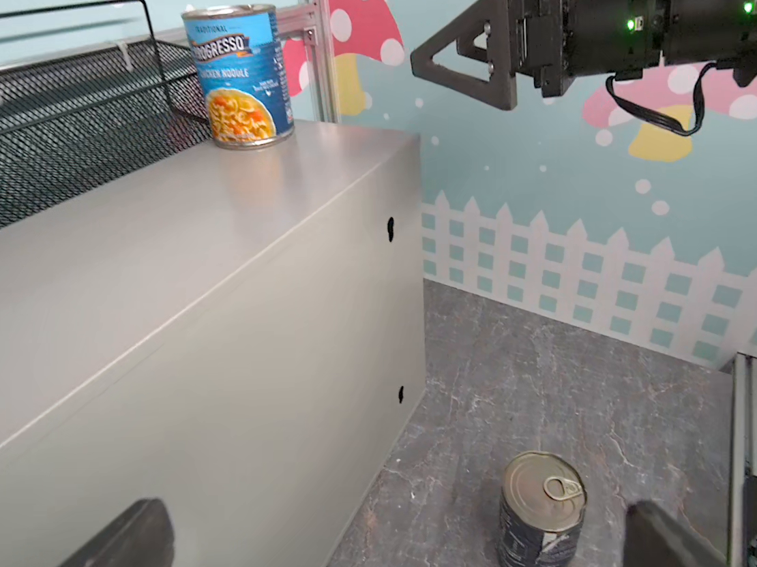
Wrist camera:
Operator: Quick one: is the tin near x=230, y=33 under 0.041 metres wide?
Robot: nope
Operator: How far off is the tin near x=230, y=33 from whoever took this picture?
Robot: approx. 0.399 metres
